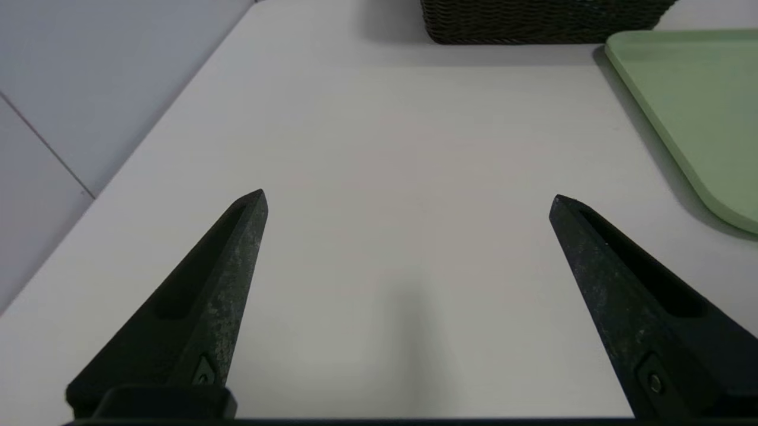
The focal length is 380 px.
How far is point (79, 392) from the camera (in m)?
0.060
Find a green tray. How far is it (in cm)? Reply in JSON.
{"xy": [688, 70], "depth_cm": 34.9}
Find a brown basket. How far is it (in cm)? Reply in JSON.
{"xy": [464, 21], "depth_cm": 39.4}
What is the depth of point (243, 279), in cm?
10.2
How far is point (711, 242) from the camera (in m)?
0.226
